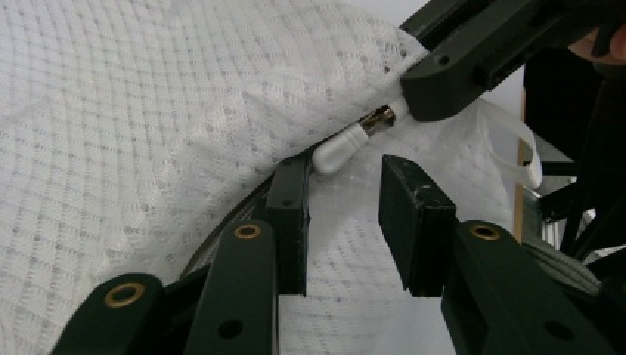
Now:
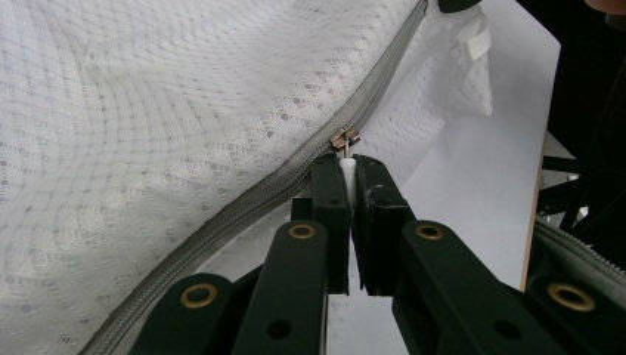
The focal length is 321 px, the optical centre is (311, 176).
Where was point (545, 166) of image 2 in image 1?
[546, 171]
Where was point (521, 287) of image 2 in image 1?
hidden
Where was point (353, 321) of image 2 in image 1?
out of view
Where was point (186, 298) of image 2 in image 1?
on the gripper
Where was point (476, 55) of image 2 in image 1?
moved
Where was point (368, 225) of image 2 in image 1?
on the gripper
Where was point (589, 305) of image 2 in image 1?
on the gripper
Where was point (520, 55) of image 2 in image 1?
hidden
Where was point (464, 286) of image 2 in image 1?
on the gripper
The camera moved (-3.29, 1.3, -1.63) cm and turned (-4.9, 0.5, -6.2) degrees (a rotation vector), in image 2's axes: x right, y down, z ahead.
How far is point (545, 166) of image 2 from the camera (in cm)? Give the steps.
Same point in image 1: (546, 171)
Lens distortion: small
With the camera's turn undone = (546, 171) rotated by (4.9, -0.5, 6.2) degrees = (543, 169)
Disparity in y = 169 - 166 = 3 px, too small to triangulate
Depth ≈ 121.6 cm
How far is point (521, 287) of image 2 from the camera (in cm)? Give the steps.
Same point in image 1: hidden, so can't triangulate
Depth ≈ 19.4 cm
